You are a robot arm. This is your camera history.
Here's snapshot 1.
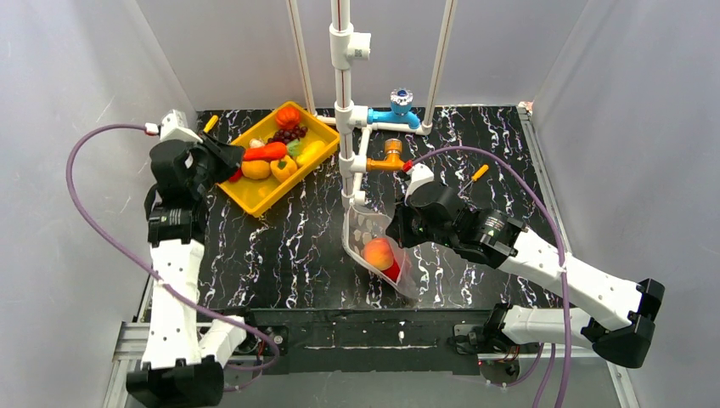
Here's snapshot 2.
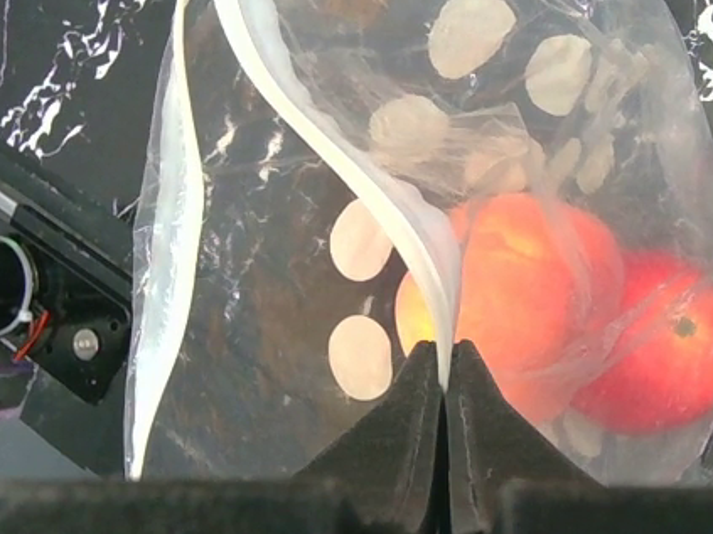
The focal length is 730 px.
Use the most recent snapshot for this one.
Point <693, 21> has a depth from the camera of 32.5 cm.
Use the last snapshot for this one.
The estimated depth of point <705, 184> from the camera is 32.1 cm.
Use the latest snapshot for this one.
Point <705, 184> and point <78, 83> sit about 39.0 cm from each other.
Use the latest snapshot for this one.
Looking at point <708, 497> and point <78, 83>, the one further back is point <78, 83>.
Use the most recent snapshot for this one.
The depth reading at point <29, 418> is 51.8 cm.
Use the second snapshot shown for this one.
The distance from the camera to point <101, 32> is 48.6 cm.
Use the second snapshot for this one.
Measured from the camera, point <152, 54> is 46.8 cm away.
